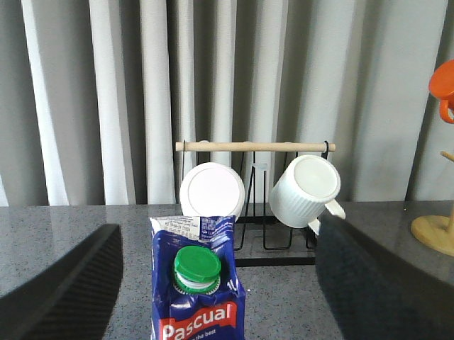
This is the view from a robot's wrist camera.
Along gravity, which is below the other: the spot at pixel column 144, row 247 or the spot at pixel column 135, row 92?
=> It's the spot at pixel column 144, row 247.
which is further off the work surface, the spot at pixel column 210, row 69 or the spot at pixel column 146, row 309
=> The spot at pixel column 210, row 69 is higher.
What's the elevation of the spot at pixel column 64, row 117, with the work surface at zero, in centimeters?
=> It's 18.2 cm up.
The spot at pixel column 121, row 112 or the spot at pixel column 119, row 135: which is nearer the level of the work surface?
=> The spot at pixel column 119, row 135 is lower.
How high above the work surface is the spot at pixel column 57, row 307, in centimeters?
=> It's 28.0 cm up.
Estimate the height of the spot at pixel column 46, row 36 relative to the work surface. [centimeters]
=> Its height is 32.1 cm.
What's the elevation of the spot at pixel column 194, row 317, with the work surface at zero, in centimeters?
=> Its height is 16.8 cm.
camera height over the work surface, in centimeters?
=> The camera is at 33.3 cm.
